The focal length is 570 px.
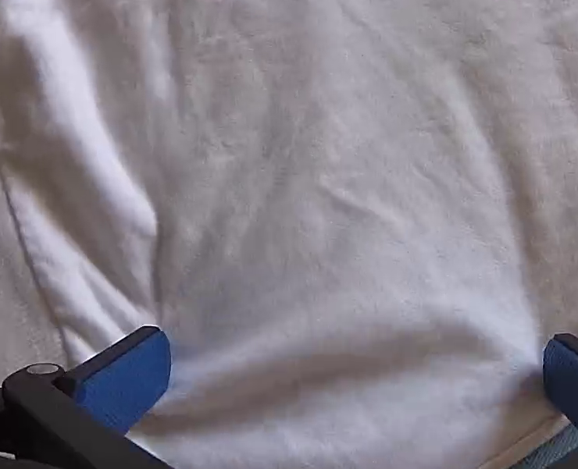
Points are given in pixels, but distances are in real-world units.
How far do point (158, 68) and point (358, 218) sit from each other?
86 millimetres

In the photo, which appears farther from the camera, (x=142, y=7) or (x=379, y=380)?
(x=142, y=7)

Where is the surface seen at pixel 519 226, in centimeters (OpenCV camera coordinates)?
(6.5, -0.2, 15.6)

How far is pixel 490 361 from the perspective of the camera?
0.144m

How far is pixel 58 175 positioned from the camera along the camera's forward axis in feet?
0.581

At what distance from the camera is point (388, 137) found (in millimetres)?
169

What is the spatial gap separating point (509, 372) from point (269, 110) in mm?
104

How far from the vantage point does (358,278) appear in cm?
15.6

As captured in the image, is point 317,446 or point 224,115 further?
point 224,115

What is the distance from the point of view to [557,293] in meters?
0.148

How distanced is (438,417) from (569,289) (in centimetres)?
5.1

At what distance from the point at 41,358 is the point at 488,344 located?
126mm

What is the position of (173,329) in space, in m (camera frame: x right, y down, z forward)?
(-0.032, 0.026, 0.157)

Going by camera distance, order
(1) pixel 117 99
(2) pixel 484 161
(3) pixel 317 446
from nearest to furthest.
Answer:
(3) pixel 317 446, (2) pixel 484 161, (1) pixel 117 99

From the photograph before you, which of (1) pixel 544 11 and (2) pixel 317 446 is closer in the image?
(2) pixel 317 446

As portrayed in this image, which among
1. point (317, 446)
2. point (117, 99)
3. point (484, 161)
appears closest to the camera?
point (317, 446)

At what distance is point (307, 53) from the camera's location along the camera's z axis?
0.602 feet

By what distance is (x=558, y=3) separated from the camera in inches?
7.17

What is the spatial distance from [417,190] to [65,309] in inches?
4.25

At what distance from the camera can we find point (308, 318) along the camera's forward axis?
0.154 meters

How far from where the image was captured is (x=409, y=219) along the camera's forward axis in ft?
0.524

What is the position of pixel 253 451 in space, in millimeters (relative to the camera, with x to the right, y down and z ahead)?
(-10, 56, 143)

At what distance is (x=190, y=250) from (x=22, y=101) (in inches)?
3.48
